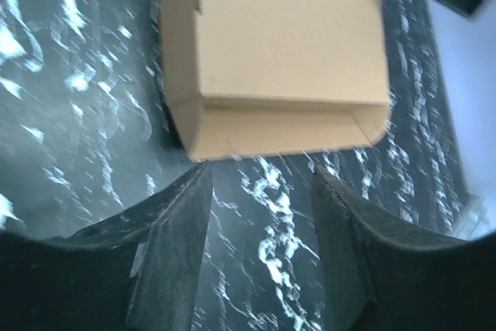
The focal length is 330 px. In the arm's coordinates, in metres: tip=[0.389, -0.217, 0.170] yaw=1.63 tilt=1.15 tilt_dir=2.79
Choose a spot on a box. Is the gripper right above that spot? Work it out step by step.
Box: at (270, 44)
Where the gripper would land: (135, 171)
Error right in the picture ≈ 0.086 m
Error up in the picture ≈ 0.109 m
Picture right, in the arm's axes = (cos(yaw), sin(yaw)) = (cos(1.63), sin(1.63)) = (-0.059, 0.998)
Picture up, in the arm's axes = (-sin(yaw), cos(yaw)) = (-0.998, -0.059)
Move = error right * picture right + error up * picture up = 0.086 * (-0.059, 0.998) + 0.109 * (-0.998, -0.059) = (-0.114, 0.079) m
New position = tip + move = (0.389, -0.217) + (-0.114, 0.079) = (0.275, -0.138) m
Distance to move = sqrt((-0.114)^2 + 0.079^2) = 0.139 m
Lined up (within 0.02 m)? 0.139 >= 0.02, so no
